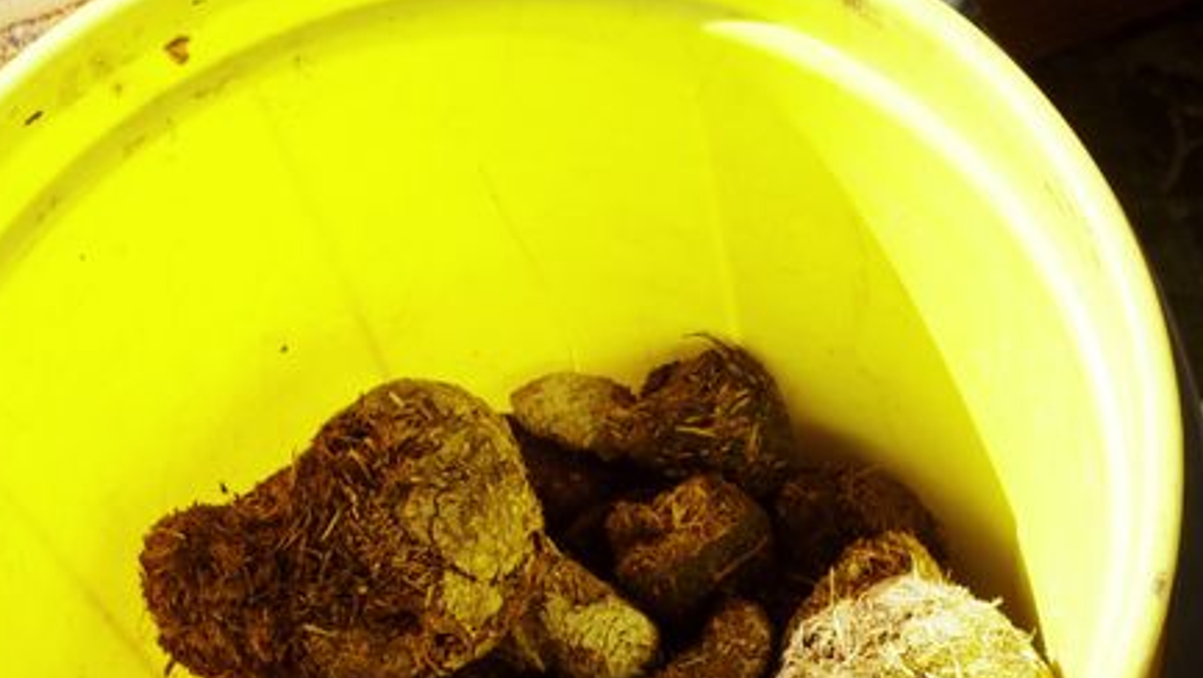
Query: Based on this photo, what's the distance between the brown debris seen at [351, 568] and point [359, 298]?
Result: 8.9 centimeters
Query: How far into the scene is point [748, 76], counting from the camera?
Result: 87.5 centimeters
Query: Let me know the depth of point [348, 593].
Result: 86.8 centimeters
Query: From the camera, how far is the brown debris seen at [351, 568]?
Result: 86.6 centimeters
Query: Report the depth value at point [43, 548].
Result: 87.7 centimeters
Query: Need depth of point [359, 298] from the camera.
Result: 92.9 centimeters
